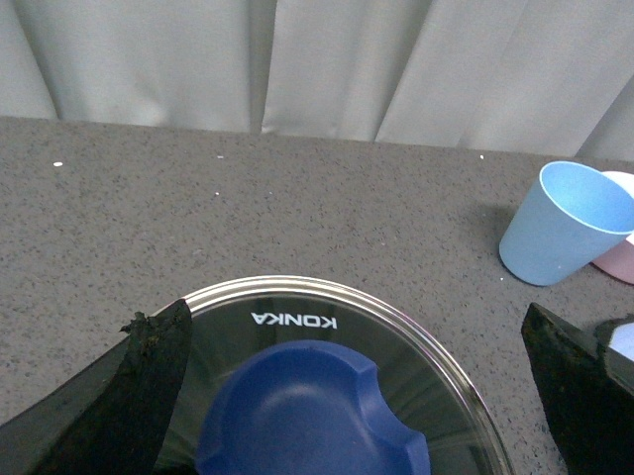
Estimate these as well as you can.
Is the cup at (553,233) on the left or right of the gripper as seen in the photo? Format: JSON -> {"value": "right"}
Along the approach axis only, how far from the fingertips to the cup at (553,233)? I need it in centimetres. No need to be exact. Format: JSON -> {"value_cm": 18}
